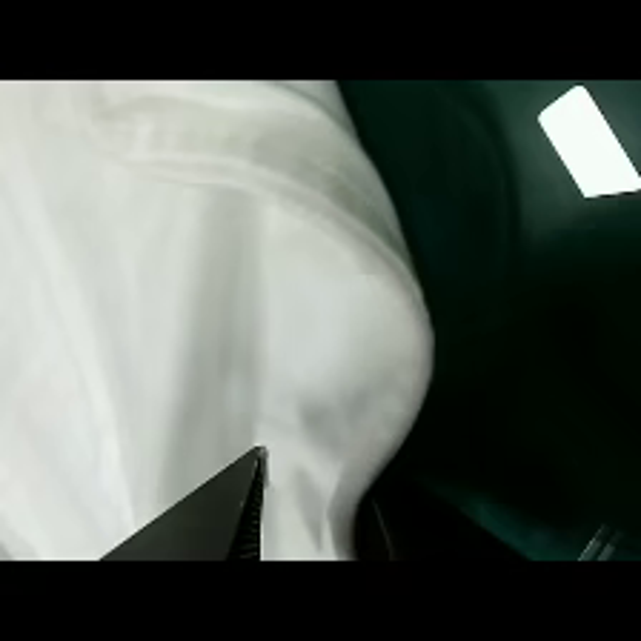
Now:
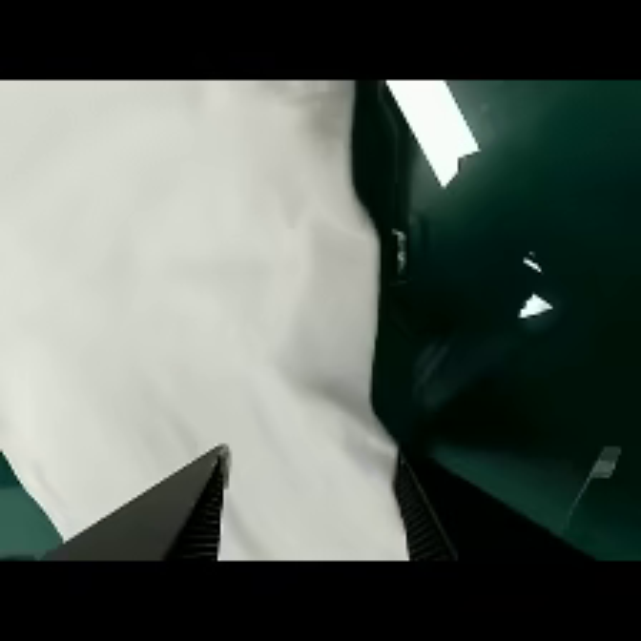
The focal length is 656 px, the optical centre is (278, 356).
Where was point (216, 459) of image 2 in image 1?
on the gripper
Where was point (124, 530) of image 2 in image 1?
on the gripper
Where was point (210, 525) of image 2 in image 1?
on the gripper
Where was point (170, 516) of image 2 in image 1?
on the gripper
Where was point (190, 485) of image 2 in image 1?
on the gripper
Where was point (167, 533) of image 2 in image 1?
on the gripper
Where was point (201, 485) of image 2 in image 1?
on the gripper
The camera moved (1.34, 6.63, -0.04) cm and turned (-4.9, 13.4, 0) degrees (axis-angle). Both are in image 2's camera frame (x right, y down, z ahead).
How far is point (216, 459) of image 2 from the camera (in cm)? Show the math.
Match in image 1: it moves with the camera, so can't triangulate
Estimated depth ≈ 18.5 cm
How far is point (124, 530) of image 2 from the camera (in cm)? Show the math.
Match in image 1: it moves with the camera, so can't triangulate
Estimated depth ≈ 13.9 cm
